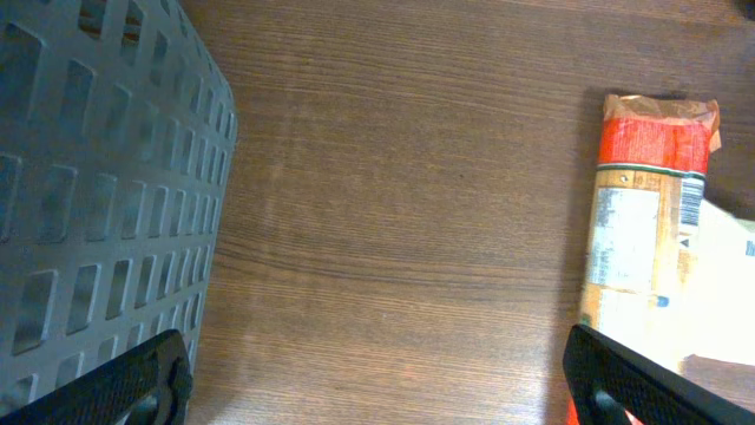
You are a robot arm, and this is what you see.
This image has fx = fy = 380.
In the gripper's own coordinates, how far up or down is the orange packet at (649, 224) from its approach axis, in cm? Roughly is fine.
7 down

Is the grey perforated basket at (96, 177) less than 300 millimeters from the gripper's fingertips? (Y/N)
Y

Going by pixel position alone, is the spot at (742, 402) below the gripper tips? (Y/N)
Y

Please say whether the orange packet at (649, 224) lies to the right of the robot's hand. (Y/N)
Y

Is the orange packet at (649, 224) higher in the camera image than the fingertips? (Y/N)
Y

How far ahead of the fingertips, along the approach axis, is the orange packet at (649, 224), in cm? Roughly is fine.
20

